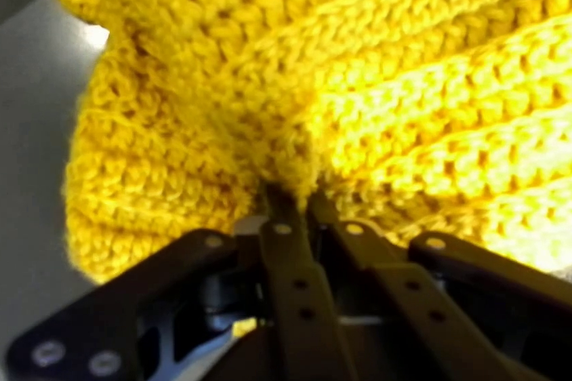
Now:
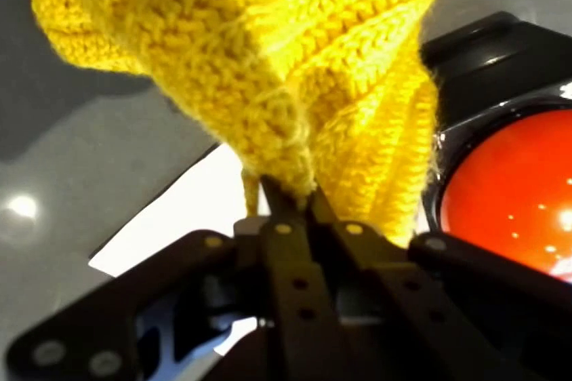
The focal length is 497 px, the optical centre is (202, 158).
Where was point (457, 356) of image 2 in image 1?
on the gripper
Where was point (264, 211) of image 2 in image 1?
moved
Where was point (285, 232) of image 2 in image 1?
on the gripper
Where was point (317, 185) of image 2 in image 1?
moved
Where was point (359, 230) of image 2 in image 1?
on the gripper
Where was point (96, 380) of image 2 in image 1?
on the gripper
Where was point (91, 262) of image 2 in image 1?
out of view
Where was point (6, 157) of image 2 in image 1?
out of view
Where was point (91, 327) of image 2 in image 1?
on the gripper
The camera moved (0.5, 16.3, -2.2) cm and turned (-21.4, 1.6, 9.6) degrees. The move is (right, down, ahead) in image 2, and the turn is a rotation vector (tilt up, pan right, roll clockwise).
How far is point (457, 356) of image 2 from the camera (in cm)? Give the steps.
In image 1: it moves with the camera, so can't triangulate
Depth: about 7.6 cm
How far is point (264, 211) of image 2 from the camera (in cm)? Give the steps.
In image 1: it moved, so can't triangulate
Depth: about 14.8 cm
